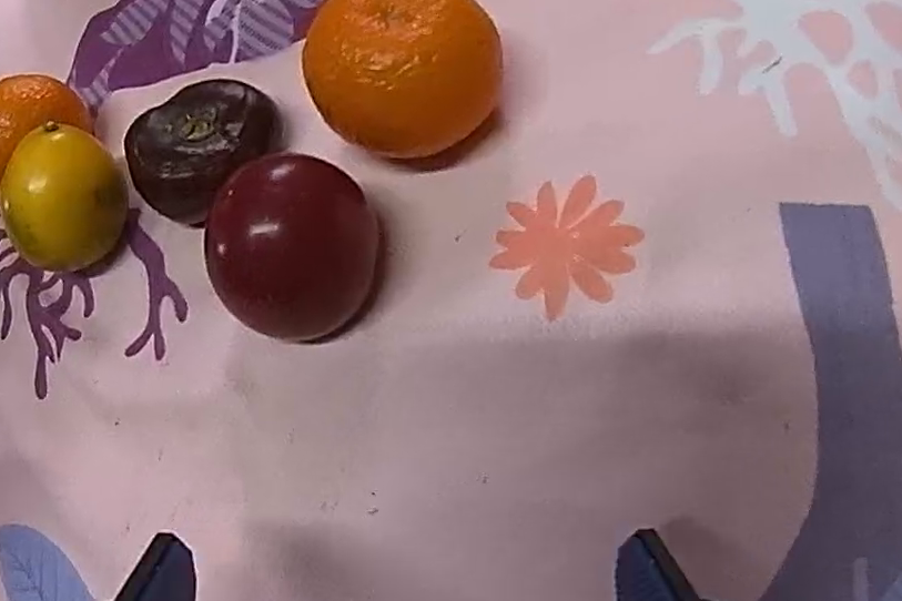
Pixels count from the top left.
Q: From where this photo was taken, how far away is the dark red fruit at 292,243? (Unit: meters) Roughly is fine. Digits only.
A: 0.14
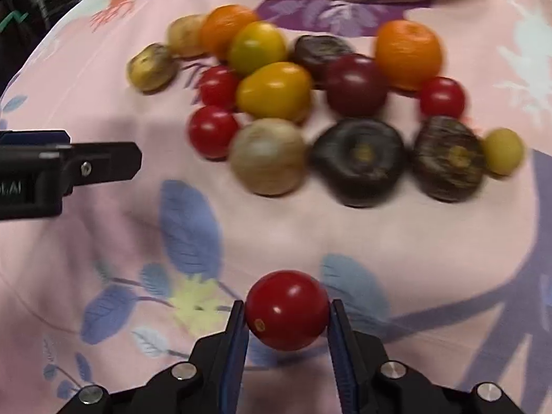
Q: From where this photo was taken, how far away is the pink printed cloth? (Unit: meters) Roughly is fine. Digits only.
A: 0.13
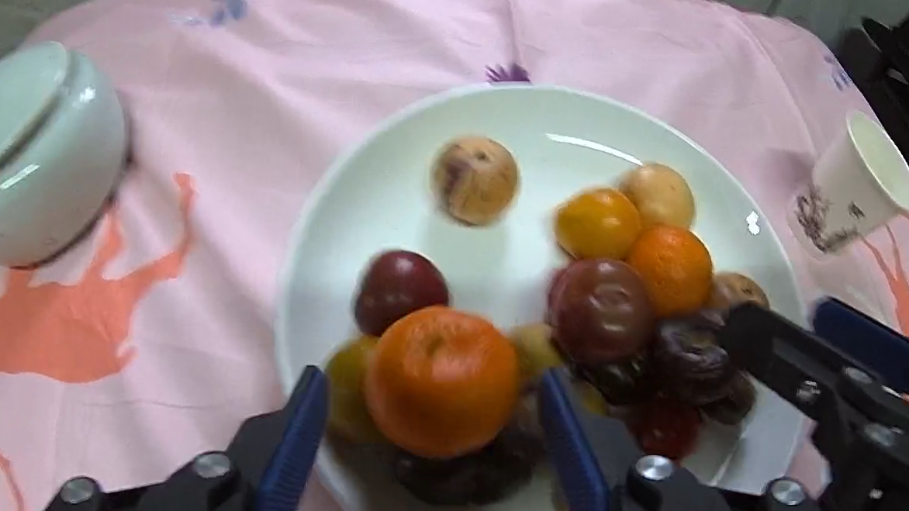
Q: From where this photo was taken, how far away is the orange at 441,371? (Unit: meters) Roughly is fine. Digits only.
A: 0.12
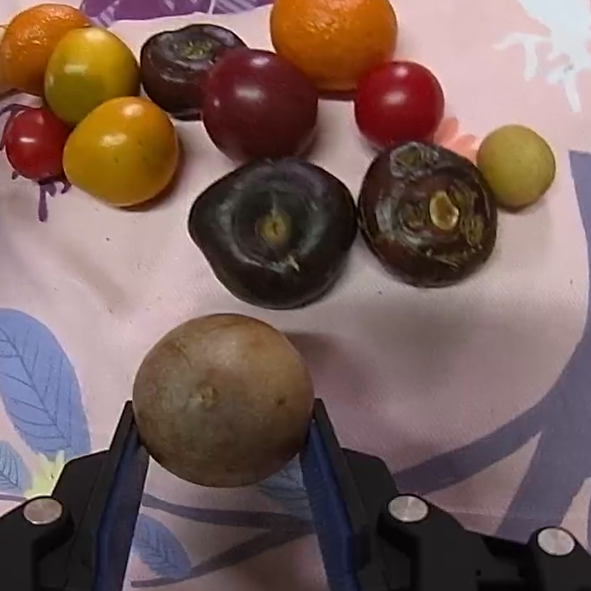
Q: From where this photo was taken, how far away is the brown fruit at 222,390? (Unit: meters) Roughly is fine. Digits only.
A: 0.10
